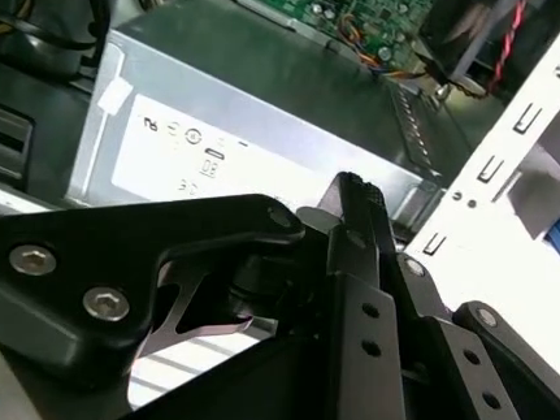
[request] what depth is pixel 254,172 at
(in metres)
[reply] 0.213 metres or so.
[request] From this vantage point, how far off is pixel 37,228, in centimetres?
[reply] Roughly 8.4 centimetres from the viewpoint.
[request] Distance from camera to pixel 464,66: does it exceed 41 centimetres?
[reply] No.
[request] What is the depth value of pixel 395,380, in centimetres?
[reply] Around 7.7 centimetres.
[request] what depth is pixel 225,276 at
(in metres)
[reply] About 0.108 metres.
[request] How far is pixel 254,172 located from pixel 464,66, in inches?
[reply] Estimated: 3.5 inches.
